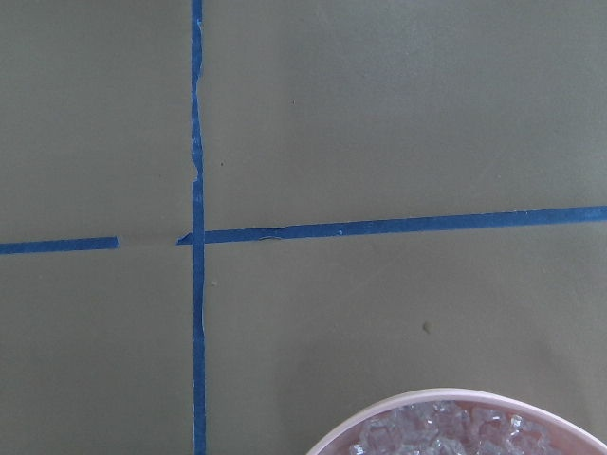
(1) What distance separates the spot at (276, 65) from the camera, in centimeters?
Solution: I'd say 34.8 cm.
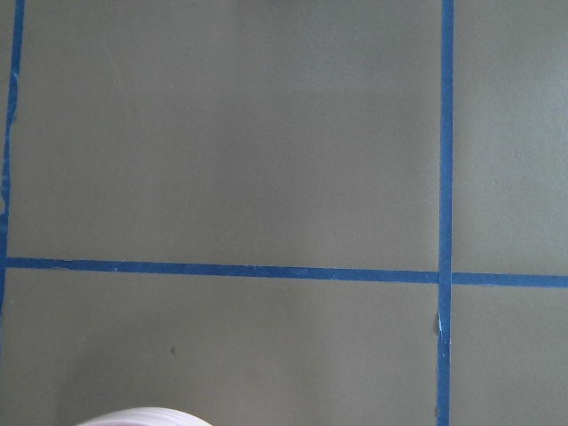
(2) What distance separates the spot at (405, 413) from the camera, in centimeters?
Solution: I'd say 34.2 cm.
